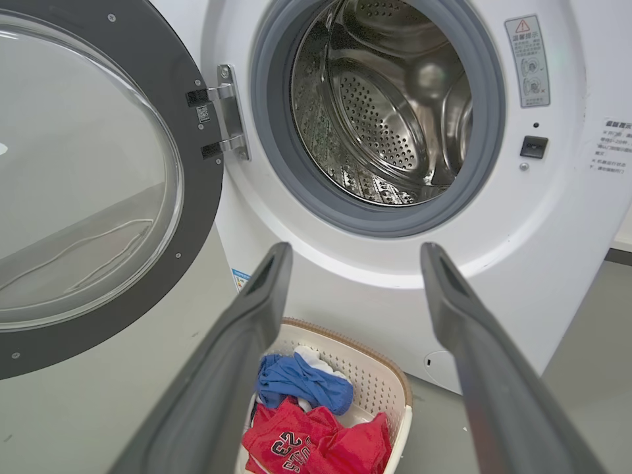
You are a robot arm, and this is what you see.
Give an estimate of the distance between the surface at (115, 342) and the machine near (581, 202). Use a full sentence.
The estimated distance from the machine near (581, 202) to the surface at (115, 342) is 35.9in.
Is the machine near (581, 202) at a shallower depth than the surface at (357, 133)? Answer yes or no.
yes
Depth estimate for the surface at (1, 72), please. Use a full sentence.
The z-distance from the camera to the surface at (1, 72) is 13.0in.
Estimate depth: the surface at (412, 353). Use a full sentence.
From where the picture was taken, the surface at (412, 353) is about 22.1in away.
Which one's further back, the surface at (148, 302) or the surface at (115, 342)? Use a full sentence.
Of the surface at (148, 302) and the surface at (115, 342), the one farther from the camera is the surface at (115, 342).
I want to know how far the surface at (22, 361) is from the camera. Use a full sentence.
The surface at (22, 361) has a depth from the camera of 16.9in.
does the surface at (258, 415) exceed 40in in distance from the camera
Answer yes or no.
no
